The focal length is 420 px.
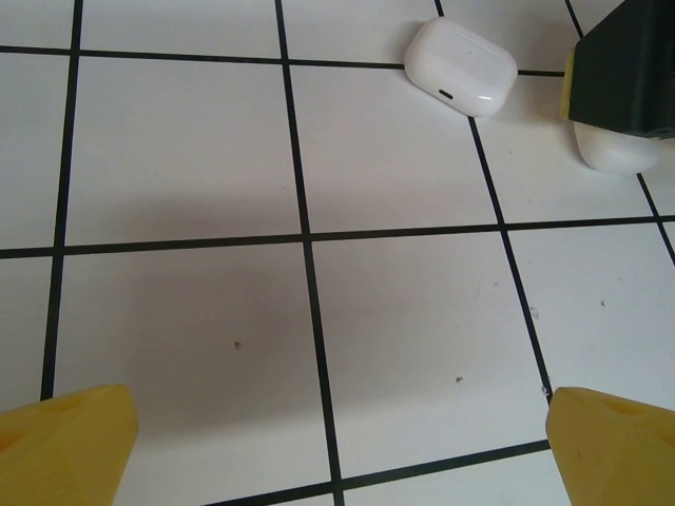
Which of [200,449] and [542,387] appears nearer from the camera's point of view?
[200,449]

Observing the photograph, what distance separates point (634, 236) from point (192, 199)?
229 mm

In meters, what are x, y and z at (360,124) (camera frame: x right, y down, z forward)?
(0.013, -0.067, 0.213)

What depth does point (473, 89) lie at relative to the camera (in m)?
0.218

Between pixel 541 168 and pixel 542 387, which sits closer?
pixel 542 387

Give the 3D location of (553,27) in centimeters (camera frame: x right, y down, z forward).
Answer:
(14.2, -14.9, 27.0)

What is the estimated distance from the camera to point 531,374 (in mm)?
185

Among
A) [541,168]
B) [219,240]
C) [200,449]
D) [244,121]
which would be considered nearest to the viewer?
[200,449]

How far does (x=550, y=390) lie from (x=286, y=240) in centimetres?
13.5

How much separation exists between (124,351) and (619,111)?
0.227m

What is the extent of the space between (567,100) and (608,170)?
0.051m

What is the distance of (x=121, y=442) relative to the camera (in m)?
0.087

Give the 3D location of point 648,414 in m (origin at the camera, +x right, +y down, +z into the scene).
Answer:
(0.056, 0.029, 0.074)

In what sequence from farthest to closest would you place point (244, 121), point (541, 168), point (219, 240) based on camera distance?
point (541, 168), point (244, 121), point (219, 240)

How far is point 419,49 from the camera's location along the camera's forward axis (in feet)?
0.719

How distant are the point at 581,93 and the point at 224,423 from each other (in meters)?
0.217

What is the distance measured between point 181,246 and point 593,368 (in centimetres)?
19.4

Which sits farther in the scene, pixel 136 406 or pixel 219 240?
pixel 219 240

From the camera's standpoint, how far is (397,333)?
0.180 metres

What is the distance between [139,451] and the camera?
0.480 ft

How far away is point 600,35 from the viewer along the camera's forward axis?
18.9 cm

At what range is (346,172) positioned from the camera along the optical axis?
20.2cm

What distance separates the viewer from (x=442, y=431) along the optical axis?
16.9 cm
